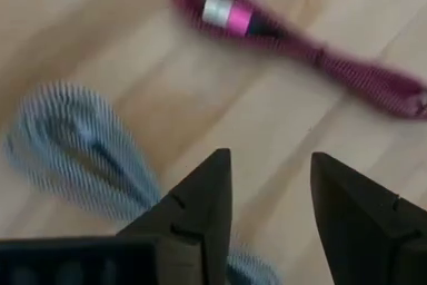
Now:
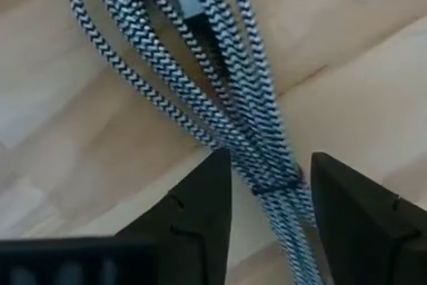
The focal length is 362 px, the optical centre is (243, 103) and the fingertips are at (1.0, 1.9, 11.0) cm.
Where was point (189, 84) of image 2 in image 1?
[97, 183]
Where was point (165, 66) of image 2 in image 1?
[78, 177]
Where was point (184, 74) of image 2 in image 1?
[92, 178]
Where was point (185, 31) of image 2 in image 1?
[87, 151]
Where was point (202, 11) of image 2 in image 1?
[96, 139]
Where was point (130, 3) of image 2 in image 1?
[48, 145]
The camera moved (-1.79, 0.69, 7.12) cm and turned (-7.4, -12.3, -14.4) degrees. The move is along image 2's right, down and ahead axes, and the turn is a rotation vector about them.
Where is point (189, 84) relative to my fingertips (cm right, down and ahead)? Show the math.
Match in image 1: (97, 183)
Lens distortion: small
Corrected for the turn = (97, 183) rotated by (7.4, 12.3, 14.4) degrees = (174, 106)
Shift in y = 106 - 84 = 22 px
Pixels from centre = 106 - 103 = 3 px
Depth = (focal length * move down - pixels from centre * move ahead) / shift = (362 * 0.69 - 3 * 7.12) / 22 = (249.78 - 21.36) / 22 = 228.42 / 22 = 10.4 cm
Right of the camera = (x - centre x) * depth / focal length = (189 - 243) * 10.4 / 362 = -1.6 cm
Down from the camera = (y - centre y) * depth / focal length = (84 - 103) * 10.4 / 362 = -0.5 cm
From the fingertips = (right, down, depth) - fingertips = (-1.6, -0.5, 10.4) - (1.0, 1.9, 11.0) = (-2.6, -2.4, -0.6) cm
Would the fingertips close on that exact spot? no
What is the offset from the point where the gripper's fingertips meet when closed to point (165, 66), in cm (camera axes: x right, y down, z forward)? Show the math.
Match in image 1: (78, 177)
Lens distortion: small
Corrected for the turn = (78, 177) rotated by (7.4, 12.3, 14.4) degrees = (159, 96)
Shift in y = 96 - 66 = 30 px
Pixels from centre = 96 - 103 = -7 px
Depth = (focal length * move down - pixels from centre * move ahead) / shift = (362 * 0.69 - (-7) * 7.12) / 30 = (249.78 - (-49.84)) / 30 = 299.62 / 30 = 10.0 cm
Right of the camera = (x - centre x) * depth / focal length = (165 - 243) * 10.0 / 362 = -2.2 cm
Down from the camera = (y - centre y) * depth / focal length = (66 - 103) * 10.0 / 362 = -1.0 cm
From the fingertips = (right, down, depth) - fingertips = (-2.2, -1.0, 10.0) - (1.0, 1.9, 11.0) = (-3.2, -2.9, -1.0) cm
Would the fingertips close on that exact spot? no
